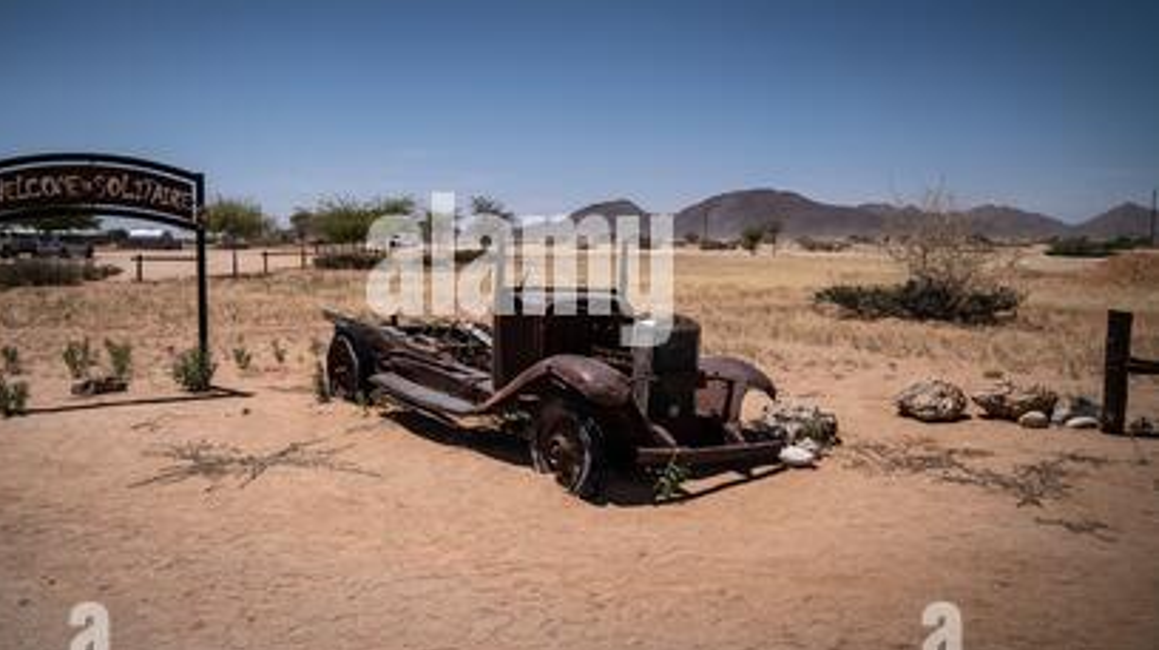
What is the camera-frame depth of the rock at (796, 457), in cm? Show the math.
Edge pixels: (778, 456), (818, 457)
Real size parallel to the image plane ≈ 34.5 cm
Size in the image = √((818 − 778)² + (457 − 456)²) = 40 px
Focal length ≈ 800 px
Distance from the camera = focal length × real size ÷ size in the image = 800 × 34.5 ÷ 40 = 690.0 cm
